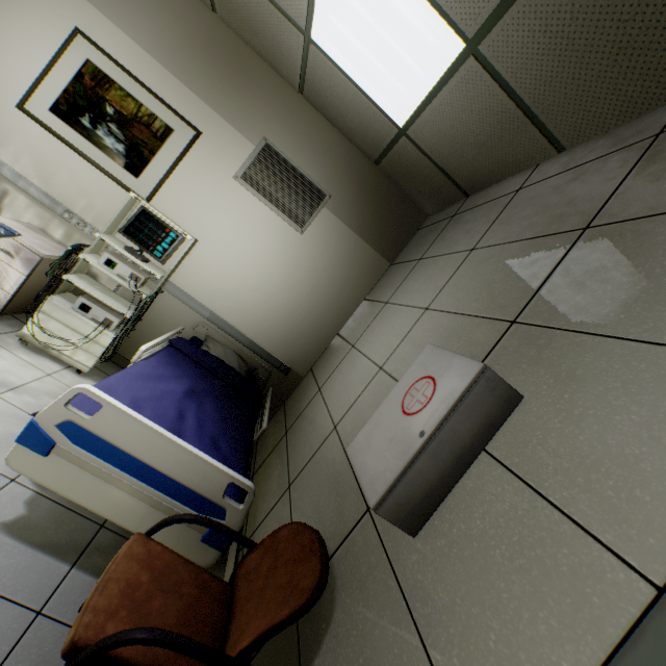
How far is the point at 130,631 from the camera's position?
0.97 m

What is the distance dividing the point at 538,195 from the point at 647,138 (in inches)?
20.2

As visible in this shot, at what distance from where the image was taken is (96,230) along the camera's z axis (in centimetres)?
317

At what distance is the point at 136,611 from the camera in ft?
3.73

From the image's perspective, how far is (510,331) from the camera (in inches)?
53.2

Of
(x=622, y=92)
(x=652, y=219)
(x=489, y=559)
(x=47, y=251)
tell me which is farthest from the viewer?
(x=47, y=251)

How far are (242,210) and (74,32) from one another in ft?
6.62

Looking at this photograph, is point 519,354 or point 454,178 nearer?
point 519,354

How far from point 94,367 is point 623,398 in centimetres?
370

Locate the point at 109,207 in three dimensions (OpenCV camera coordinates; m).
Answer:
(-2.15, -1.21, 3.21)

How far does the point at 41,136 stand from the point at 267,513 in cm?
382

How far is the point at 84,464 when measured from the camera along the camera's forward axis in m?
1.46

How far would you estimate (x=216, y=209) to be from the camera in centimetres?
337

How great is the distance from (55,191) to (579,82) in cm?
407

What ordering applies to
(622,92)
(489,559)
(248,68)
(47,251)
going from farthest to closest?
(248,68) > (47,251) > (622,92) > (489,559)

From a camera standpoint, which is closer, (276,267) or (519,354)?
(519,354)

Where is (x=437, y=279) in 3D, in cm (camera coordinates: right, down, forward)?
(73, -38, 233)

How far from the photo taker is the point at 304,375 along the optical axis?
375cm

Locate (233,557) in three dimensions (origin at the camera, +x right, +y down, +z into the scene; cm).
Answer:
(-64, 144, 214)

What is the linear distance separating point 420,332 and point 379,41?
1906mm

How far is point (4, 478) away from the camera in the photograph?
67.1 inches

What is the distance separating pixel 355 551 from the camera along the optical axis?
4.22 feet

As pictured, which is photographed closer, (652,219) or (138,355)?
(652,219)
